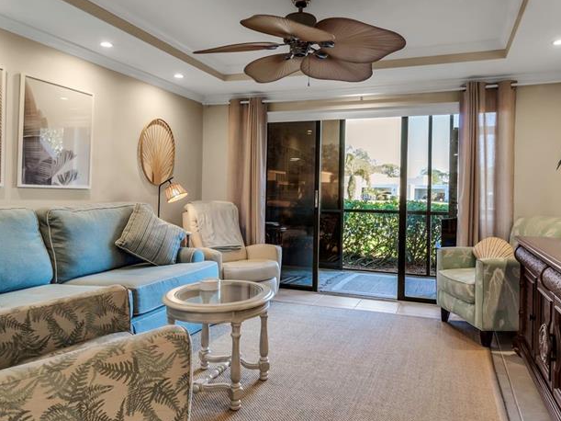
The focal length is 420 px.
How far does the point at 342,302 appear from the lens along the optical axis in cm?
449

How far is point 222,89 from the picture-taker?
4.80 metres

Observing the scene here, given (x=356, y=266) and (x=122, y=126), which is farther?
(x=356, y=266)

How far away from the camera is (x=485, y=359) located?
297 centimetres

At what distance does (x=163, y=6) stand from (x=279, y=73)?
37.5 inches

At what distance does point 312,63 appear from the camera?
105 inches

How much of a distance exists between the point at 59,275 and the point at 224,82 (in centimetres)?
253

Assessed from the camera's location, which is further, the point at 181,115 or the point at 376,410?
the point at 181,115

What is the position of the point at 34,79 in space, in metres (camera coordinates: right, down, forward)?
(-1.83, -0.98, 3.12)

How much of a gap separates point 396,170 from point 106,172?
301 centimetres

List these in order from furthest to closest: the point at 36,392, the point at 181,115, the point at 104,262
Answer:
the point at 181,115 > the point at 104,262 > the point at 36,392

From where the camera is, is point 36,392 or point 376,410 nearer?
point 36,392

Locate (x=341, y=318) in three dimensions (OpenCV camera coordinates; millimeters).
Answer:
(564, 988, 3892)

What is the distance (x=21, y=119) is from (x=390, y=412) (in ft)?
10.2

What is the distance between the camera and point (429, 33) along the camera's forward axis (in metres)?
3.27

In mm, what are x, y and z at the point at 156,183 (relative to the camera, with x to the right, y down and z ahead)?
(-1292, -292, 4395)

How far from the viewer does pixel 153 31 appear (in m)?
3.32

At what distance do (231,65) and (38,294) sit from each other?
109 inches

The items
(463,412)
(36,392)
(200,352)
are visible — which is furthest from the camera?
(200,352)

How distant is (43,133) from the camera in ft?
10.5

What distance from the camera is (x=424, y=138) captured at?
449 cm

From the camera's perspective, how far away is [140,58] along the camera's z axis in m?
3.70

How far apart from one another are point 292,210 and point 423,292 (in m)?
1.77
